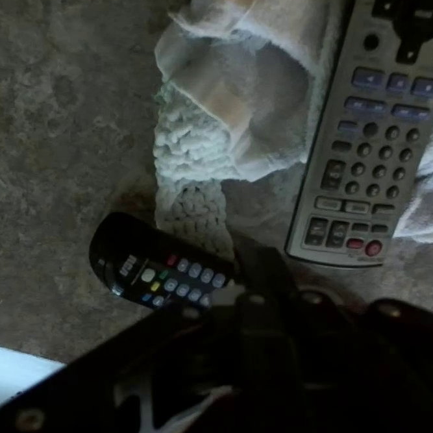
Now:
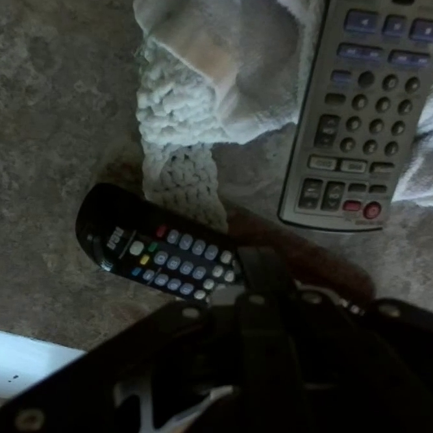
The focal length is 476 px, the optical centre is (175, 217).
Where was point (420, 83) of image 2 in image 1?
[420, 134]
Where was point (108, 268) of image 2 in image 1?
[118, 292]
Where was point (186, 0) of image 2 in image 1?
[206, 52]
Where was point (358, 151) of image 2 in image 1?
[362, 194]
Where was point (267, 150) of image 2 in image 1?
[274, 184]
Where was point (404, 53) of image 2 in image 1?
[405, 107]
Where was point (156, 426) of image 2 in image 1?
on the gripper
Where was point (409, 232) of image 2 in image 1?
[406, 264]
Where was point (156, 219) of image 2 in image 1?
[165, 247]
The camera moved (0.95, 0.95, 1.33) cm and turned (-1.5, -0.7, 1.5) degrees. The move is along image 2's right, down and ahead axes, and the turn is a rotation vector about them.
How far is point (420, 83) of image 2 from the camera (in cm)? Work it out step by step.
Same point in image 1: (420, 134)
Lens distortion: small
Corrected for the turn = (420, 134) rotated by (1.5, 0.7, -1.5) degrees = (426, 114)
Parallax in y = 114 - 83 = 31 px
Pixels from centre = 114 - 217 = -103 px
Depth = (focal length * move down - pixels from centre * move ahead) / parallax = (476 * 0.95 - (-103) * 1.33) / 31 = (452.2 - (-136.99)) / 31 = 589.19 / 31 = 19.0 cm
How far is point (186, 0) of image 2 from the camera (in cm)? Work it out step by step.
Same point in image 1: (206, 52)
Lens distortion: small
Corrected for the turn = (206, 52) rotated by (1.5, 0.7, -1.5) degrees = (208, 37)
Parallax in y = 37 - 0 = 37 px
Pixels from centre = 37 - 217 = -180 px
Depth = (focal length * move down - pixels from centre * move ahead) / parallax = (476 * 0.95 - (-180) * 1.33) / 37 = (452.2 - (-239.4)) / 37 = 691.6 / 37 = 18.7 cm
